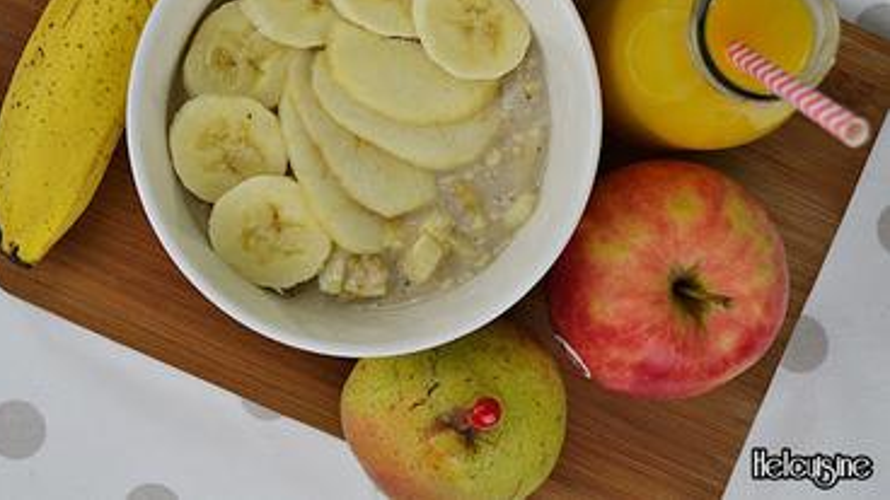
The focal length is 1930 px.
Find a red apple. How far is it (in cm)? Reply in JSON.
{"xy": [668, 281], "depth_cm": 59.9}
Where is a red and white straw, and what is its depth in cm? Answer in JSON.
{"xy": [801, 97], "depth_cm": 52.1}
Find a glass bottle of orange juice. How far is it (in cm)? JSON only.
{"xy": [695, 39], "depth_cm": 56.2}
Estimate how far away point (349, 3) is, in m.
0.612
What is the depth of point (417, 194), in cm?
61.3
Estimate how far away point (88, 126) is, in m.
0.616
